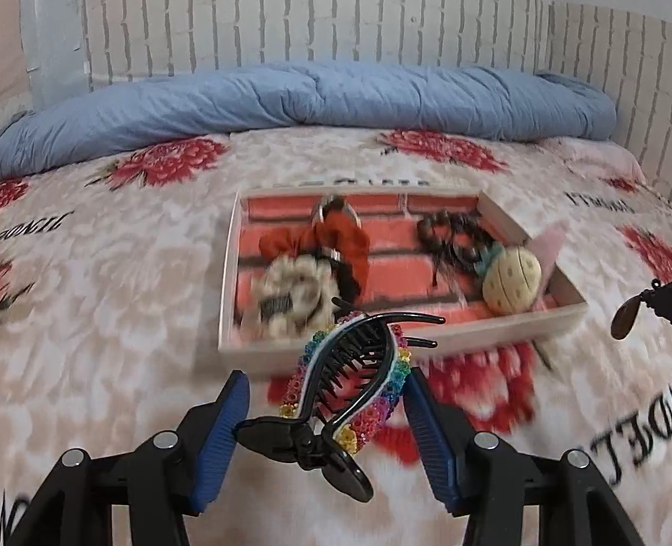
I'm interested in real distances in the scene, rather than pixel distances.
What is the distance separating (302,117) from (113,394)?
0.69 m

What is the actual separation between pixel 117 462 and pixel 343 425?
2.53 inches

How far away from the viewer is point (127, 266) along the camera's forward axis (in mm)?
307

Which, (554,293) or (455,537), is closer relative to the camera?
(455,537)

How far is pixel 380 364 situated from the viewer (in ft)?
0.37

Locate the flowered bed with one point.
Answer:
[83,296]

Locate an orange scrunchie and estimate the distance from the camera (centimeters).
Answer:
[341, 237], 27.7 centimeters

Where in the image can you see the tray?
[497,328]

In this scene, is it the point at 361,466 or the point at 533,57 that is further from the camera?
the point at 533,57

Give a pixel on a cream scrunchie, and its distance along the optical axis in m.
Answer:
(287,291), 0.237 m

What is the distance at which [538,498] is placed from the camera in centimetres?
5.4

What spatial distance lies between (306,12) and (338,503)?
1.24 m

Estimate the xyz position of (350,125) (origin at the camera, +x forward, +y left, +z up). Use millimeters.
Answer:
(737, -36, 350)

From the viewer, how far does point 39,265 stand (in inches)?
11.96

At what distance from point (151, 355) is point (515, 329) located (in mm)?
288

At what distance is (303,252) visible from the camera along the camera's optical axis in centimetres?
26.8

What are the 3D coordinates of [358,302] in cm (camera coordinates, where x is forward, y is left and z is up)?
(28.3, -1.9, -2.5)

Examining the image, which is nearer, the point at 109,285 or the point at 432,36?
the point at 109,285

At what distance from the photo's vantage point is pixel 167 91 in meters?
0.65

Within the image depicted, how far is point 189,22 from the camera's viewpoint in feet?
2.63

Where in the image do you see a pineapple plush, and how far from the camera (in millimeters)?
(510, 280), 261 millimeters

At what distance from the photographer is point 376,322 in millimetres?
128
